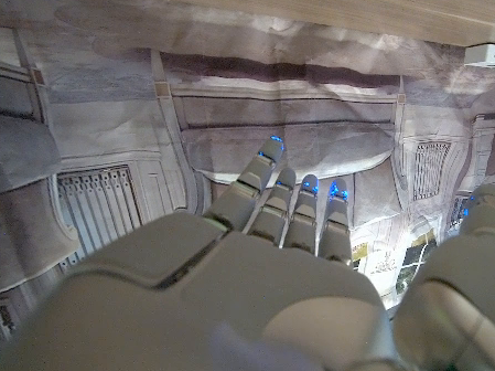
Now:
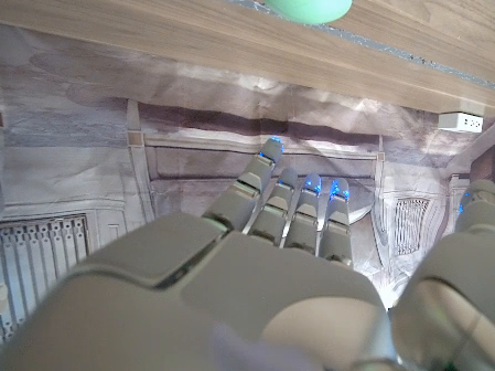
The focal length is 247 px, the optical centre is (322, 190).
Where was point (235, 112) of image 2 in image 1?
[253, 57]
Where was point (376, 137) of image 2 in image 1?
[397, 78]
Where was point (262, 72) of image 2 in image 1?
[277, 10]
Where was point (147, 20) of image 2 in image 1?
out of view
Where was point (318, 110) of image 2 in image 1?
[335, 51]
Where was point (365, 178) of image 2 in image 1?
[385, 122]
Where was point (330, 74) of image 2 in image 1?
[348, 6]
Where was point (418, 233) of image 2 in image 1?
[438, 178]
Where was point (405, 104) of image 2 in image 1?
[428, 38]
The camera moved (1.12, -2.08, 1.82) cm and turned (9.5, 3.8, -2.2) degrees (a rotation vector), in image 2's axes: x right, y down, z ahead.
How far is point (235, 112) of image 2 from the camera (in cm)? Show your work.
Same point in image 1: (253, 57)
Lens distortion: small, but non-square pixels can throw off triangulation
Estimated depth ~ 49.0 cm
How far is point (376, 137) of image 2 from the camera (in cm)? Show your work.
Same point in image 1: (397, 78)
Lens distortion: small, but non-square pixels can throw off triangulation
Estimated depth ~ 72.0 cm
